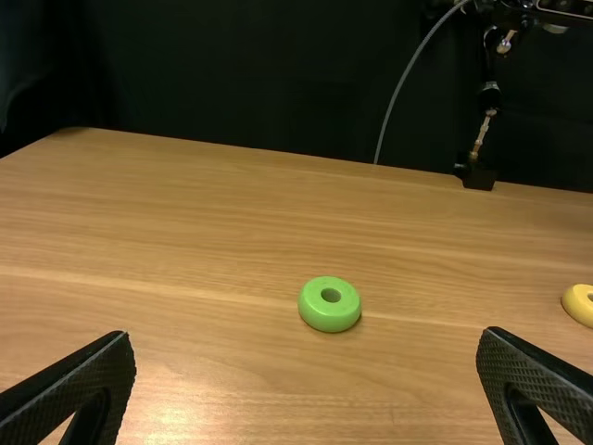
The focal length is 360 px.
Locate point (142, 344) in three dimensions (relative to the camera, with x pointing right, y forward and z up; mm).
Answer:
(-113, 259, -89)

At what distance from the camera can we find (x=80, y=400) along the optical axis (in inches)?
2.44

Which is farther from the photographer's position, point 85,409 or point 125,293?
point 125,293

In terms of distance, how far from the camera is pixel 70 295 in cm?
28.9

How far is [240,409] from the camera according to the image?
8.96 inches

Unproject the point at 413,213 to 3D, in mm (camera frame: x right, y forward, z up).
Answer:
(151, 480, 9)

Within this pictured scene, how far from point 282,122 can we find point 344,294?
0.47 metres

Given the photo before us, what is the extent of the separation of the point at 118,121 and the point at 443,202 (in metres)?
0.62

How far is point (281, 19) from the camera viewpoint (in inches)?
23.83

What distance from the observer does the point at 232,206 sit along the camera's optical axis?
439 millimetres

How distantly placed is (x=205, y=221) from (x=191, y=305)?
0.422ft

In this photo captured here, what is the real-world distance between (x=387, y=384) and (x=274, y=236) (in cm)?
19.3

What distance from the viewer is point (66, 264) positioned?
318 mm

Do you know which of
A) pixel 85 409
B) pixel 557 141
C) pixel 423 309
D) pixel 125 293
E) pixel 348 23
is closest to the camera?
pixel 85 409

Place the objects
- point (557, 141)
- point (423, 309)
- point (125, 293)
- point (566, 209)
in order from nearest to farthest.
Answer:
point (125, 293), point (423, 309), point (566, 209), point (557, 141)

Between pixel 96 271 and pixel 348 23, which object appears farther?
pixel 348 23

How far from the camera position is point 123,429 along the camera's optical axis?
20.9 cm

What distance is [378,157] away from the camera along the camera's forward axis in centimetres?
71.6

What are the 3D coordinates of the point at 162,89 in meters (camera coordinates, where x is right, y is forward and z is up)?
(-0.257, 0.675, 0.246)

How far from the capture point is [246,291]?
318 mm

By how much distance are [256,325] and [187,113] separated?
53.4 cm

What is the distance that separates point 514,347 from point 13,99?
697 mm

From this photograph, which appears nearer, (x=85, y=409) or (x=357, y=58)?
(x=85, y=409)
